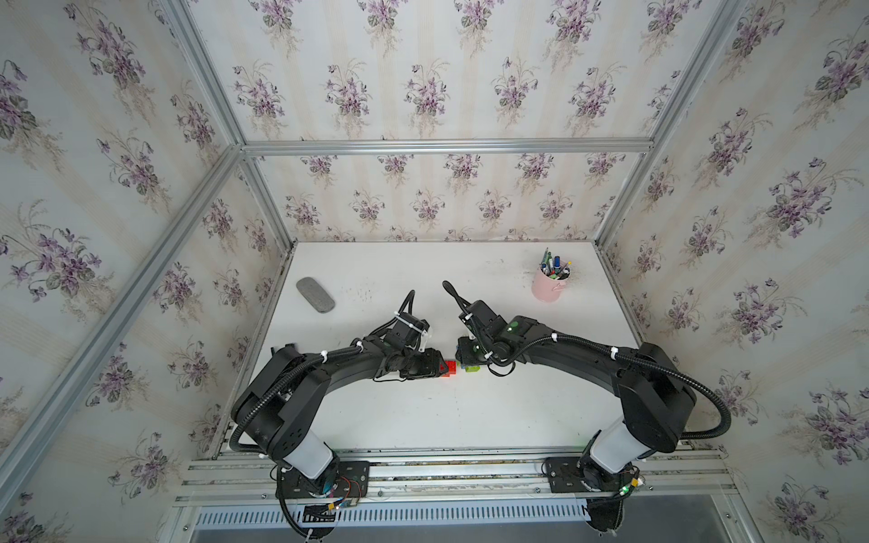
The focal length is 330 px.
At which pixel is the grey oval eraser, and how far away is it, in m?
(313, 292), 1.040 m
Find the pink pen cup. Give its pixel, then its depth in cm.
(549, 279), 97.9 cm
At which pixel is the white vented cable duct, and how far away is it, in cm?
(482, 512), 70.7 cm
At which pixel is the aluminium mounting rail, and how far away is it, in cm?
(398, 474), 75.7 cm
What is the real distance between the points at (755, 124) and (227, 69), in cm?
121.0
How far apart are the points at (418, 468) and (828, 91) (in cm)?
107.0
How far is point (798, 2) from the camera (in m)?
0.621
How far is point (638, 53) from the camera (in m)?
0.815
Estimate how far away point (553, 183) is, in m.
1.092
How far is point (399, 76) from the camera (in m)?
0.850
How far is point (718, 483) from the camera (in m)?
0.743
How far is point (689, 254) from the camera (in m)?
0.874
